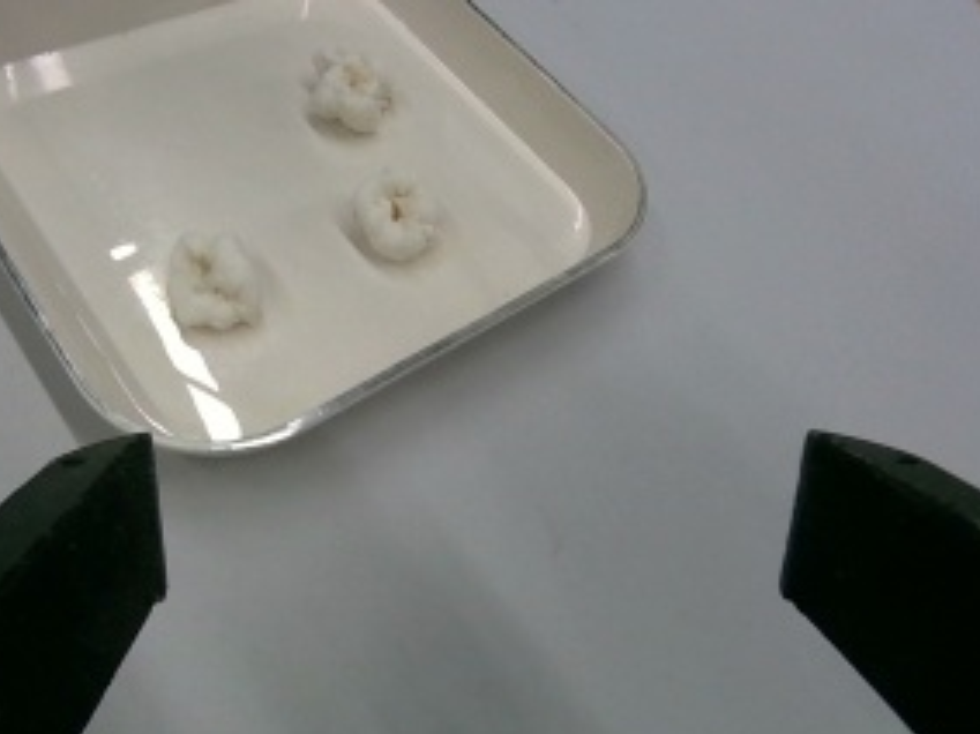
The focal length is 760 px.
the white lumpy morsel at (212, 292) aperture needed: 2.1 cm
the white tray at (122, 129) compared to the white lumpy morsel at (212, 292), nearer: the white lumpy morsel
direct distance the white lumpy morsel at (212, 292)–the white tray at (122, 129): 6.6 cm
